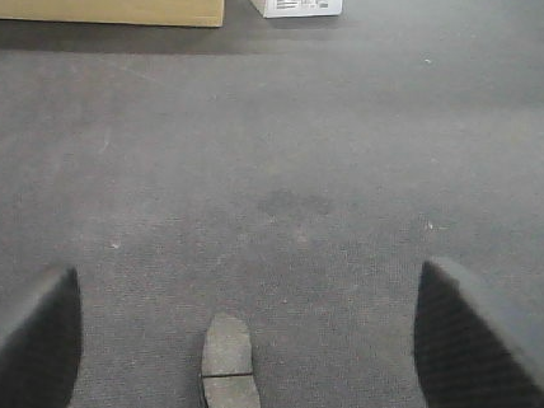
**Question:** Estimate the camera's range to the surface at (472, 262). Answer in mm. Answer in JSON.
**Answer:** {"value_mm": 530}

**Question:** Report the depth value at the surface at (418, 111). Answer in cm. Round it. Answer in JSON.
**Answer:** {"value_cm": 77}

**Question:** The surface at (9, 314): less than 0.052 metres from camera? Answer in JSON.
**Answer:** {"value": false}

